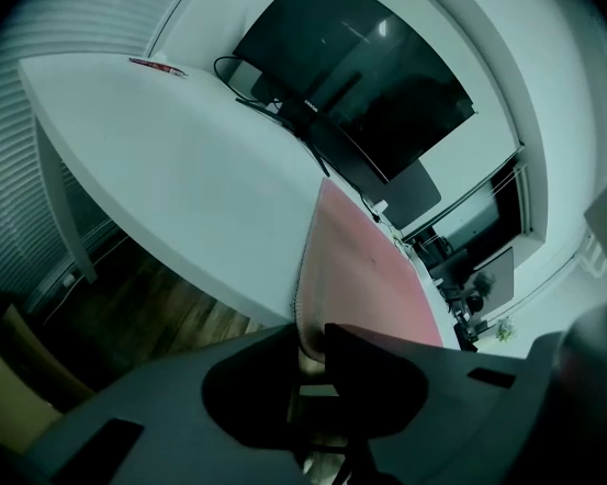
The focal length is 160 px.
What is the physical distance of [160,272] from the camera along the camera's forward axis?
0.557 m

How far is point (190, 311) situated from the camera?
0.564 meters

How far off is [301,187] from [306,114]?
386 mm

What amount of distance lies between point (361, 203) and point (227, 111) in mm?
469

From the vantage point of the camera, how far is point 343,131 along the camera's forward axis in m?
0.411

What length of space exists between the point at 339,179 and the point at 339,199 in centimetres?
24.0

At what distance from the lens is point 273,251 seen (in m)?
0.133

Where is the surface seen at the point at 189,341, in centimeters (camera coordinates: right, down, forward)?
(-43.2, 37.1, 49.9)

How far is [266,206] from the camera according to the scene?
157mm

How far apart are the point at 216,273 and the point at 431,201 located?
795 millimetres

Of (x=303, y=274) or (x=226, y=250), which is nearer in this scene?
(x=226, y=250)

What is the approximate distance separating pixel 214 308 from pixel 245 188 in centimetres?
68.2

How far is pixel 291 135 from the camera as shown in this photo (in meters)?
0.484

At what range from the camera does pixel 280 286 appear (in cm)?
11.5

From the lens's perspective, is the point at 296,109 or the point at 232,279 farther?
the point at 296,109

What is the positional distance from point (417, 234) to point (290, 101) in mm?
1014

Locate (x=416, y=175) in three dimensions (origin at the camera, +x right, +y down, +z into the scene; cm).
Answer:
(42.9, -26.1, 53.5)

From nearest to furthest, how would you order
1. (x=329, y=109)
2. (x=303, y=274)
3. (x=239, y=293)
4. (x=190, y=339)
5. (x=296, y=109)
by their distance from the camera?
(x=239, y=293) → (x=303, y=274) → (x=329, y=109) → (x=296, y=109) → (x=190, y=339)

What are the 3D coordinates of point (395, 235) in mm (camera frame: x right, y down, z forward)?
(399, -33, 663)

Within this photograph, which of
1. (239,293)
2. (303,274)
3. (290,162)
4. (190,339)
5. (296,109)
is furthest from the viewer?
(190,339)

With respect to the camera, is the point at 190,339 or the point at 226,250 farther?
the point at 190,339

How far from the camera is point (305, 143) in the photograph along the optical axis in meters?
0.493

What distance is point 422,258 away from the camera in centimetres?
63.1
